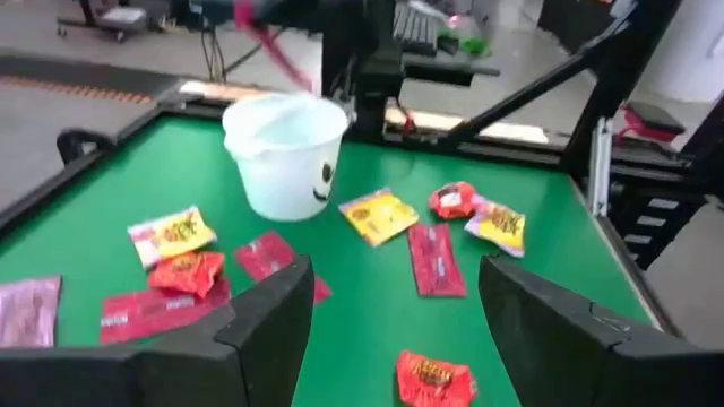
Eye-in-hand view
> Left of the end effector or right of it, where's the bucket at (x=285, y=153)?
left
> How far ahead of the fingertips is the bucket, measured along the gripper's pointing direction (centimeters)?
28.5 cm
